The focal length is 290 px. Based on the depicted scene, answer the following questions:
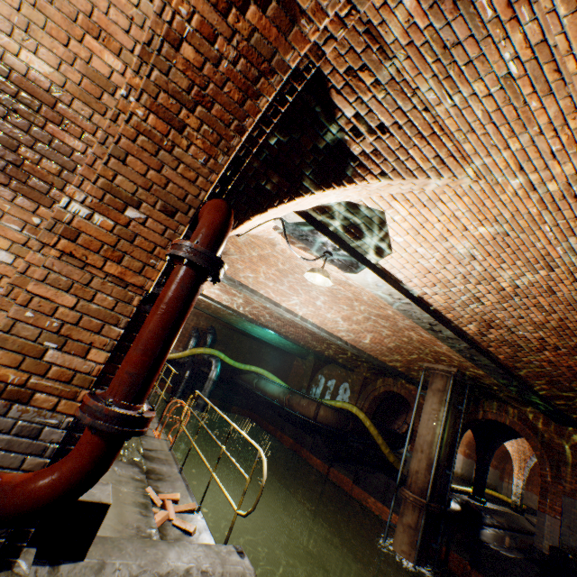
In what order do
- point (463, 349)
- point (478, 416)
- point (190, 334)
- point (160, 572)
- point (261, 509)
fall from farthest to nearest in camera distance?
point (190, 334) > point (261, 509) > point (478, 416) > point (463, 349) > point (160, 572)

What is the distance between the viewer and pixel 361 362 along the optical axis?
16.2m

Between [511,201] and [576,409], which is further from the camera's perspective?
[576,409]

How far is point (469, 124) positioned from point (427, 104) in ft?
1.33

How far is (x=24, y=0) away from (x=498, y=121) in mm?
3686

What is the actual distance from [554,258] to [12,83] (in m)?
5.69

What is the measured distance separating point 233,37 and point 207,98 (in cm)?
39

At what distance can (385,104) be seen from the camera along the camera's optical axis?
2.53 meters

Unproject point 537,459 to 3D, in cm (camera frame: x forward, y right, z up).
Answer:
(1051, 908, -622)

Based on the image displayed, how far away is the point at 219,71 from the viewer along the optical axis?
1837 mm

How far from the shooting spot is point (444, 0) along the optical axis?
1854mm

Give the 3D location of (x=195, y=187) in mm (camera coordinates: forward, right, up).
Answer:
(2268, -733, 790)

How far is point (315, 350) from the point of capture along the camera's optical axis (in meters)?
16.2

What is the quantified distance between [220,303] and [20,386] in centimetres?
1174

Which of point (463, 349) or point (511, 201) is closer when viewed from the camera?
point (511, 201)

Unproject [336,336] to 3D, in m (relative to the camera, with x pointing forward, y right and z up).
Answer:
(10.65, 1.78, -1.78)

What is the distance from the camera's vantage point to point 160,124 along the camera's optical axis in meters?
2.02

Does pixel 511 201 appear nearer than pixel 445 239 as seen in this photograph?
Yes

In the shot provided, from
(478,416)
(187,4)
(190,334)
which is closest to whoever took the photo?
(187,4)

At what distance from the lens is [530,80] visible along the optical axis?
6.75 ft

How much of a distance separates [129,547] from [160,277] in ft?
8.63

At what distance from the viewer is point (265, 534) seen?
14.3 metres

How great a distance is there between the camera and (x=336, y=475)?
560 inches
